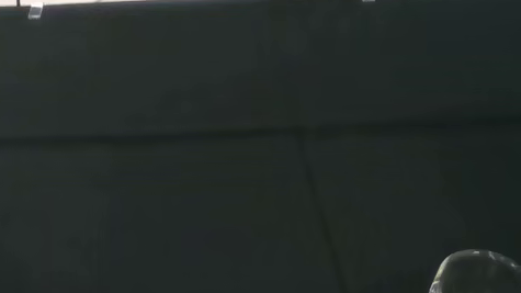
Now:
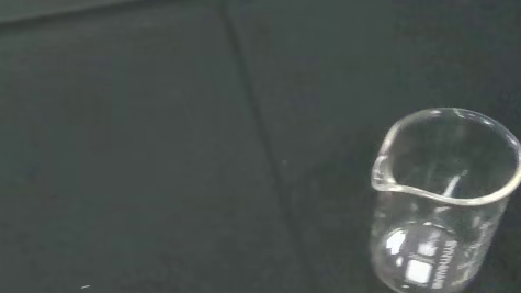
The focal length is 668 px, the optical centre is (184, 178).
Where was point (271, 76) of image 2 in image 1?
[337, 207]
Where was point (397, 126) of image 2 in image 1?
[447, 260]
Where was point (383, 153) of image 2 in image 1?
[436, 278]
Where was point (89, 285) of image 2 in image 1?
out of view
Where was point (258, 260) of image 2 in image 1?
out of view
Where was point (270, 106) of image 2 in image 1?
[337, 231]
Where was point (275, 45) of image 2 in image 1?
[340, 183]
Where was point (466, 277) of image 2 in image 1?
out of view
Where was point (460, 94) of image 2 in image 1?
[486, 239]
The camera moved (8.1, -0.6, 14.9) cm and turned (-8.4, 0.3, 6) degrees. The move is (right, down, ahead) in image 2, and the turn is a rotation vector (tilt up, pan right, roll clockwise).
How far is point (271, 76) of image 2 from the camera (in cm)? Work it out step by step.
In image 1: (337, 207)
Lens distortion: small
Without the rotation = (337, 207) rotated by (8.4, -0.3, -6) degrees = (331, 93)
Shift in x = 331 - 271 = 60 px
Pixels from centre = 331 - 184 = 147 px
Depth = (focal length * move right - pixels from centre * move ahead) / shift = (668 * 8.1 - 147 * 14.9) / 60 = (5410.8 - 2190.3) / 60 = 3220.5 / 60 = 53.7 cm
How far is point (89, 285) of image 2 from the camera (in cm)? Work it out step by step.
In image 1: out of view, so can't triangulate
Estimated depth ≈ 43.0 cm
